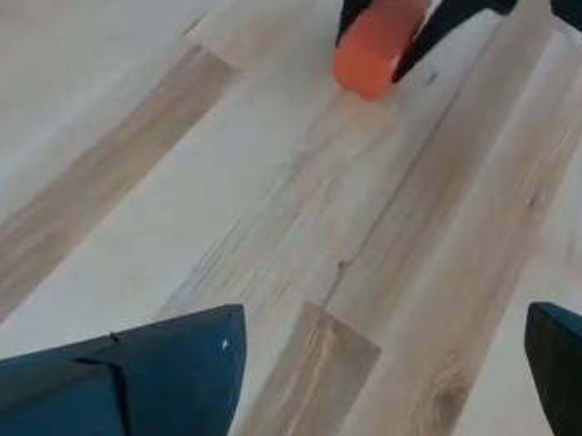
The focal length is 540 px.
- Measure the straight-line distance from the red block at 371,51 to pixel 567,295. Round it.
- Approx. 16cm.
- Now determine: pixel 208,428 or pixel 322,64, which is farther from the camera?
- Pixel 322,64.
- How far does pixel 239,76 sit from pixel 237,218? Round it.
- Approx. 8cm.
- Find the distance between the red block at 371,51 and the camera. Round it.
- Approx. 28cm.
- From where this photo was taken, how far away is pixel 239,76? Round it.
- Approx. 29cm.
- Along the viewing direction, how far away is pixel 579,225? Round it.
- Approx. 29cm.
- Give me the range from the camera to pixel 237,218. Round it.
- Approx. 25cm.
